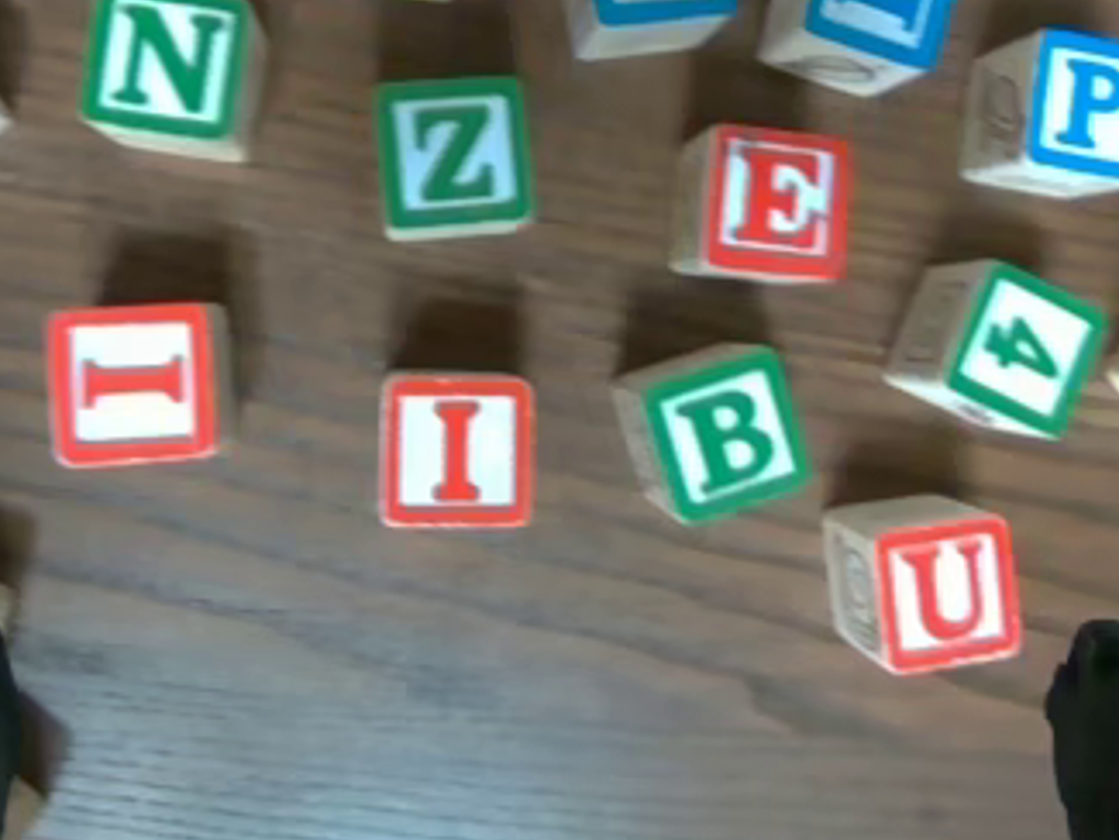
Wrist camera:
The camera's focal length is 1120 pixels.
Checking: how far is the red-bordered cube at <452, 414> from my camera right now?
22.5 cm.
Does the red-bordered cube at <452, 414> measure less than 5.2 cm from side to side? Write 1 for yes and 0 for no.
1
